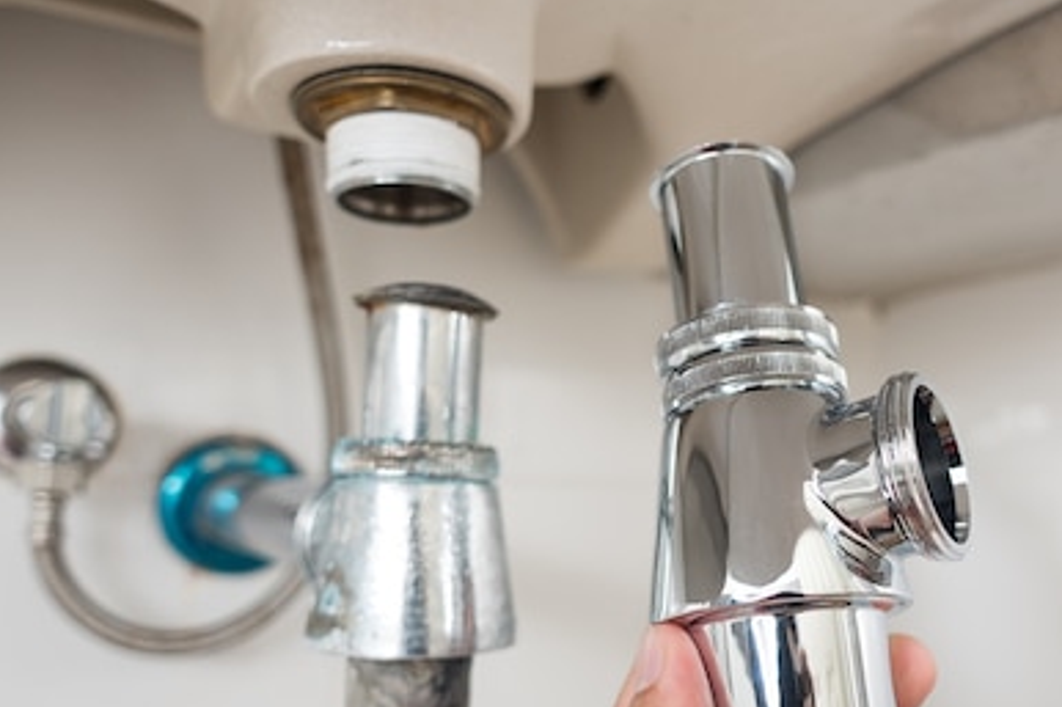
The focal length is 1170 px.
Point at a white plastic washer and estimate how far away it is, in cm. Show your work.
Position in the image: (403, 155)
Edge pixels: (328, 147), (480, 160)
Size in the image = sqrt((480 - 328)**2 + (160 - 147)**2) = 153 px
Actual size ~ 4.2 cm
Distance from the camera = focal length * actual size / size in the image = 1170 * 4.2 / 153 = 32.1 cm
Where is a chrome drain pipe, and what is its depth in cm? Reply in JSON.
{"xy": [790, 562], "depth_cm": 26.2}
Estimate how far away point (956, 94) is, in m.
0.371
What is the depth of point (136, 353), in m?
0.449
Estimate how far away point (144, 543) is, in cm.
44.9
